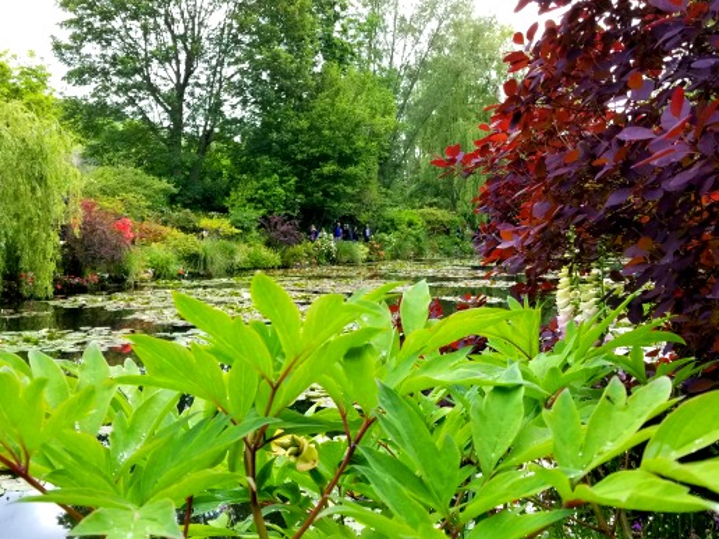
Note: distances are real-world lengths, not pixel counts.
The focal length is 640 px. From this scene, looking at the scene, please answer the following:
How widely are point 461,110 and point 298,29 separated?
615 cm

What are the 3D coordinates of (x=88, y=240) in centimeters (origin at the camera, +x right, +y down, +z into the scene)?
(-526, -57, 1234)

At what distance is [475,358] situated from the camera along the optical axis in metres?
0.99

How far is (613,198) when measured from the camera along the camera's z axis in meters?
1.12

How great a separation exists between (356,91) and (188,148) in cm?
618

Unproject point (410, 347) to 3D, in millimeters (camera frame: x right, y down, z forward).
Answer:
(53, 81, 673)

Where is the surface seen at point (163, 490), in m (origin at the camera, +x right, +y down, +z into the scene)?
(-0.14, 0.15, 0.44)

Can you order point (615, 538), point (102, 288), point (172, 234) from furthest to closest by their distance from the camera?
point (172, 234) > point (102, 288) > point (615, 538)

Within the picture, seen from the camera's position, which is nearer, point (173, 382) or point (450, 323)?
point (173, 382)

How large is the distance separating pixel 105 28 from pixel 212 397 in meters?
23.2

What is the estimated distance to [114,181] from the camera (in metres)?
17.3

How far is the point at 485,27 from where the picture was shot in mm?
22555

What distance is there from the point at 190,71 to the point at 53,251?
14.2 metres

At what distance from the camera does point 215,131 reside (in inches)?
889

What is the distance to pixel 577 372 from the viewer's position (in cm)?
78

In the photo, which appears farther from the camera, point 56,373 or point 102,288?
point 102,288

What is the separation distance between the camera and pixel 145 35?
69.5 feet

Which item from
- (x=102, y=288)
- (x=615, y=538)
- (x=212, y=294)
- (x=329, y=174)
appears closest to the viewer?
(x=615, y=538)

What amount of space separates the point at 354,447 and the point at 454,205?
2570 cm

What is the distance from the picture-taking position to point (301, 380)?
1.73 ft

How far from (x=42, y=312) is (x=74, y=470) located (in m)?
9.63

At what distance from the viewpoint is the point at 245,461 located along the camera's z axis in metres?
0.58

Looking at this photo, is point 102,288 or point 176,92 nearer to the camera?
point 102,288
